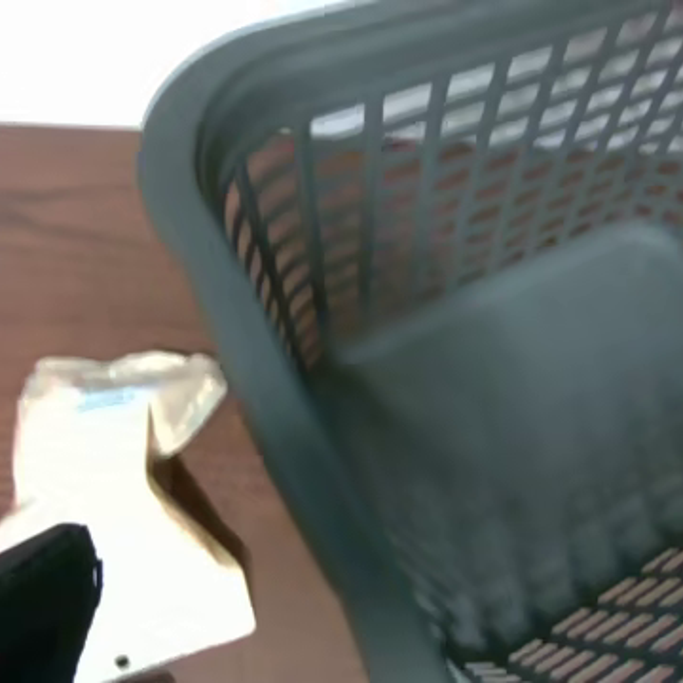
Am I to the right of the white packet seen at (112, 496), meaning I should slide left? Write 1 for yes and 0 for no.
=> 1
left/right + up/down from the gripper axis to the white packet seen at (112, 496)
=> 16.9 cm to the left / 17.7 cm down.
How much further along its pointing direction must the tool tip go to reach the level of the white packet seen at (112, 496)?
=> Approx. 22.4 cm.
